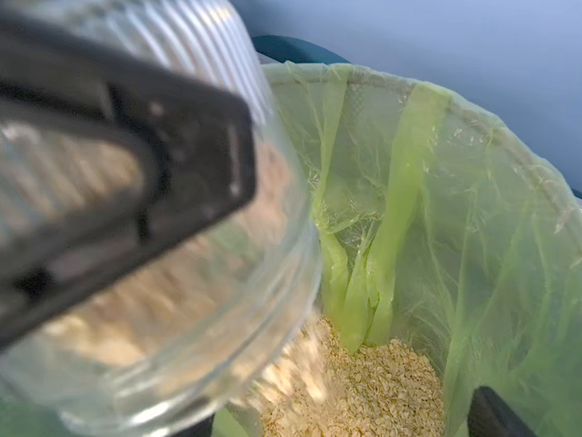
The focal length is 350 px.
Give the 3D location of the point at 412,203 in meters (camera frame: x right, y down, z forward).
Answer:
(0.090, -0.011, 0.248)

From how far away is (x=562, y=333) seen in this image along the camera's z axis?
0.465 ft

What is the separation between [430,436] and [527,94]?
332mm

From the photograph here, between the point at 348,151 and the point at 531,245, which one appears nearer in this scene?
the point at 531,245

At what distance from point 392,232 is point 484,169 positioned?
0.10 metres

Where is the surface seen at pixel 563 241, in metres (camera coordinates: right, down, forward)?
(0.119, 0.009, 0.140)

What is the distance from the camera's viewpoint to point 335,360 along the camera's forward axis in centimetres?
35.8

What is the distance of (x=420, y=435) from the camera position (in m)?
0.31

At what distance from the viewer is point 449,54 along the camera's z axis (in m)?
0.38

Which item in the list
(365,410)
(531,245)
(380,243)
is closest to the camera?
(531,245)

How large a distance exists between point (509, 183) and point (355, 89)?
0.353 ft

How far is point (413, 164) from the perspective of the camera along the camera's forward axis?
0.757 feet

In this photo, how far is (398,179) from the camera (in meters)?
0.24

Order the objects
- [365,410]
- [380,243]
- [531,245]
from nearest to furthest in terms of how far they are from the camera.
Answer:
1. [531,245]
2. [380,243]
3. [365,410]

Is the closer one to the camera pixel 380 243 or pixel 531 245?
pixel 531 245

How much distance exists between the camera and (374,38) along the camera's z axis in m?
0.45

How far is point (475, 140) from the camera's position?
0.19 m

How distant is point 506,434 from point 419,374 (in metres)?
0.29

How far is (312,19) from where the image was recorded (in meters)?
0.50

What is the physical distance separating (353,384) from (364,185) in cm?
19.3

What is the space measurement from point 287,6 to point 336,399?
0.49m

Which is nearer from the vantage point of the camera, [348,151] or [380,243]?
[348,151]

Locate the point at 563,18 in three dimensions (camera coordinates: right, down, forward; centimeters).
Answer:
(24.0, -16.4, 27.9)
